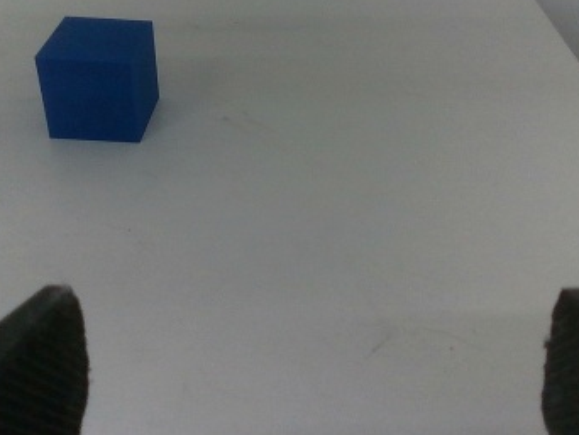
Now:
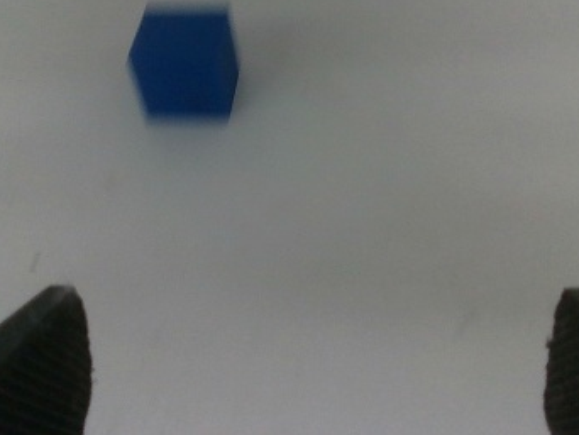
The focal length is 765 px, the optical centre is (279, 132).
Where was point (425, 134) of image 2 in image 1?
[349, 162]
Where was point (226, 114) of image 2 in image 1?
[138, 134]
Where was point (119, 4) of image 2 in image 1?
[40, 35]
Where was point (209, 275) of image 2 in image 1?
[97, 280]
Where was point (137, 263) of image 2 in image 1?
[17, 266]
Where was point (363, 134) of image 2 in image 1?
[283, 159]
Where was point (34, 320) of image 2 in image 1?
on the gripper
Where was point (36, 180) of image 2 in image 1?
out of view
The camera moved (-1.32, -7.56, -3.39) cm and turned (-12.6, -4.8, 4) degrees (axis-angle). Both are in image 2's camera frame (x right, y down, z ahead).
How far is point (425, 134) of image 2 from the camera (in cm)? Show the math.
In image 1: (349, 162)
Lens distortion: small
Corrected for the turn = (349, 162) rotated by (12.6, 4.8, -4) degrees = (412, -16)
Parallax in y = -16 - 134 = -150 px
Pixels from centre = -16 - 132 = -148 px
Depth = (focal length · move down - pixels from centre · move ahead) / parallax = (765 · (-7.56) - (-148) · (-3.39)) / (-150) = (-5783.4 - 501.72) / (-150) = -6285.12 / (-150) = 41.9 cm
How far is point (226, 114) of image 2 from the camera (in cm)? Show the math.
In image 1: (138, 134)
Lens distortion: small
Corrected for the turn = (138, 134) rotated by (12.6, 4.8, -4) degrees = (196, -28)
Parallax in y = -28 - 114 = -142 px
Pixels from centre = -28 - 132 = -160 px
Depth = (focal length · move down - pixels from centre · move ahead) / parallax = (765 · (-7.56) - (-160) · (-3.39)) / (-142) = (-5783.4 - 542.4) / (-142) = -6325.8 / (-142) = 44.5 cm
